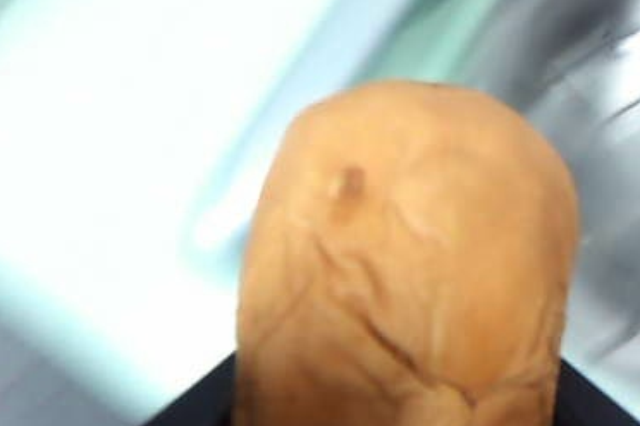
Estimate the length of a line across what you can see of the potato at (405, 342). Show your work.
Real span ≈ 4.1 cm
Edges: (238, 335), (557, 349)
Apparent span = sqrt((557 - 238)^2 + (349 - 335)^2) = 319 px
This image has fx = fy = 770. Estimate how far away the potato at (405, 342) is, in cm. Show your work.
Depth = focal length * real span / apparent span = 770 * 4.1 / 319 = 9.9 cm
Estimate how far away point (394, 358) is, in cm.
9.3
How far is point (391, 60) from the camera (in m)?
0.264
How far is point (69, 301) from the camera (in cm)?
28.0
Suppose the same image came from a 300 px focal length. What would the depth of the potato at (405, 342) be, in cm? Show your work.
Depth = focal length * real span / apparent span = 300 * 4.1 / 319 = 3.9 cm
